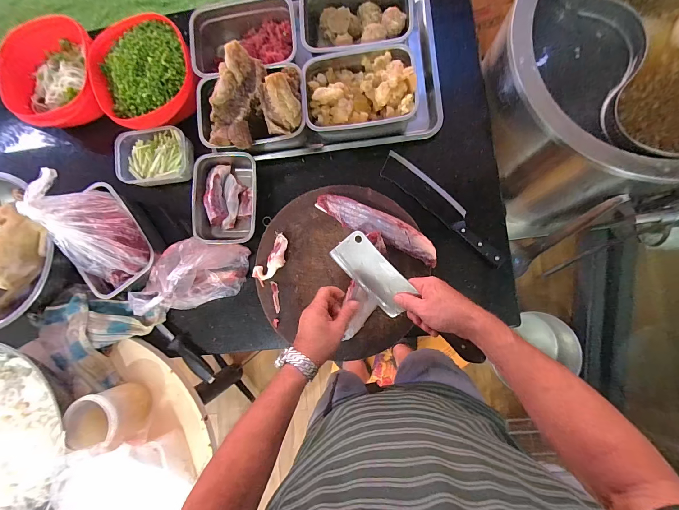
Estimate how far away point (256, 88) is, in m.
0.52
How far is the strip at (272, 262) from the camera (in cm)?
59.4
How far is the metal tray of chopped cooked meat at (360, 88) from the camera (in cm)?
58.3
